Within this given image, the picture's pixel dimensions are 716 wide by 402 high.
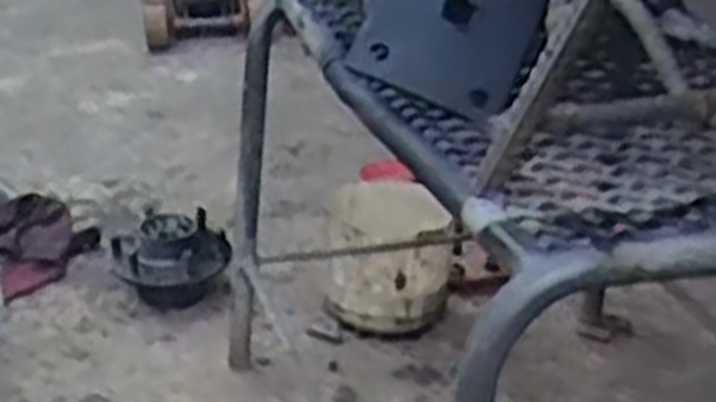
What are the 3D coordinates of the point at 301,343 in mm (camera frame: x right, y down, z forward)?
(-67, 168, 1445)

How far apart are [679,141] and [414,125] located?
0.648ft

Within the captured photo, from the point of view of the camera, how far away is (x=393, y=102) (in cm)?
98.7

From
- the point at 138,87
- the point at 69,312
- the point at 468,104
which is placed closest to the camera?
the point at 468,104

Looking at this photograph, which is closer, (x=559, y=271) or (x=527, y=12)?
(x=559, y=271)

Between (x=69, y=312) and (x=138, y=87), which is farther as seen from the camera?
(x=138, y=87)

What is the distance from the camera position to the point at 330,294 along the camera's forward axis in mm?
1459

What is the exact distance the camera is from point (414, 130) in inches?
37.54

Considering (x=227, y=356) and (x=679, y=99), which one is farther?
(x=227, y=356)

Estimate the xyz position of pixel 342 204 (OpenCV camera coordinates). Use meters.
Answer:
(-0.019, 0.004, 1.477)

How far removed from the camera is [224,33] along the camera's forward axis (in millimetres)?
2320

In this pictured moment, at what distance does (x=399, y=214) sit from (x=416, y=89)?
51.3 cm

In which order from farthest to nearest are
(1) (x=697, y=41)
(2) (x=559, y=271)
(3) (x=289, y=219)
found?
(3) (x=289, y=219) → (1) (x=697, y=41) → (2) (x=559, y=271)

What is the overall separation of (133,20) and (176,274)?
1.066m

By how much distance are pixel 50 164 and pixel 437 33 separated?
1.031 metres

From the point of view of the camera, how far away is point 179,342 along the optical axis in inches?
56.89

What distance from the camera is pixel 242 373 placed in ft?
4.515

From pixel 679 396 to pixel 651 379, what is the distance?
0.068 meters

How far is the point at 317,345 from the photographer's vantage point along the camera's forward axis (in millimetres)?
1423

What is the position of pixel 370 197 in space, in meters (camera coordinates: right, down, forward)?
(0.014, -0.004, 1.480)

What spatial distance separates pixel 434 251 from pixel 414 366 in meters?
0.133

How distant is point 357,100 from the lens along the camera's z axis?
3.383 feet

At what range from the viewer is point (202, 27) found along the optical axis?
2315 millimetres
